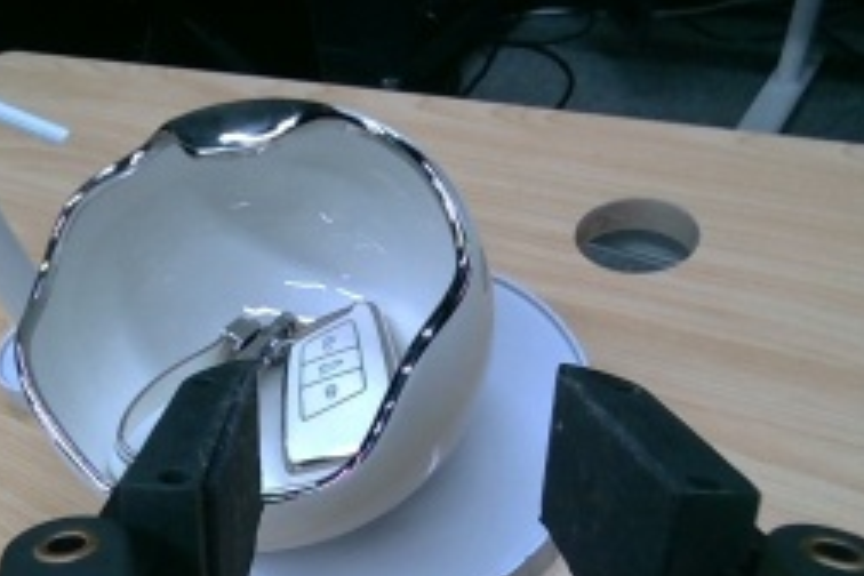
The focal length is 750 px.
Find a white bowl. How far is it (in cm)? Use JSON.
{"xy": [279, 210], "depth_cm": 26.2}
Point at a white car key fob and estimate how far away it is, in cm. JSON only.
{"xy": [337, 361], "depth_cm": 24.9}
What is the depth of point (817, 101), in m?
1.368
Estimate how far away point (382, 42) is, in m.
1.525
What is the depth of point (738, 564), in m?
0.074
